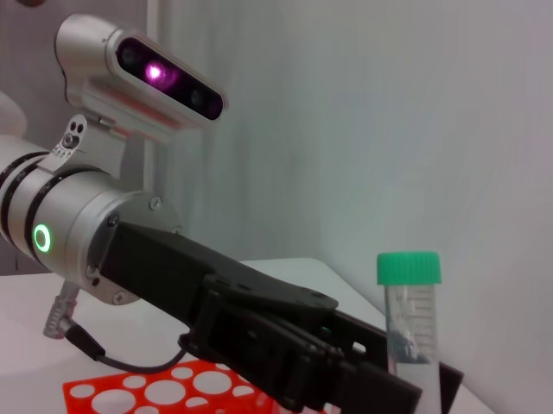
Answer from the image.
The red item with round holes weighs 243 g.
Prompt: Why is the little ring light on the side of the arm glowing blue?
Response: It's glowing green, not blue.

Prompt: Distance between the rack at (155, 393) and point (343, 299) please
[centimetres] Roughly is fine.
Response: around 29 centimeters

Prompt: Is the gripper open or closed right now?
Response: Closed around a tube

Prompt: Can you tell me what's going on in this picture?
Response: A silver and black robot arm with a camera mounted on it holds a capped tube above a white table, near a red piece full of round holes.

Prompt: Quick check: how far is point (287, 210) from point (200, 220), in centimetres? Roughly is fine.
Response: around 38 centimeters

Prompt: Between the rack at (155, 393) and point (460, 314), what's closest to the camera?
Response: the rack at (155, 393)

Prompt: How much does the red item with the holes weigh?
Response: 243 g

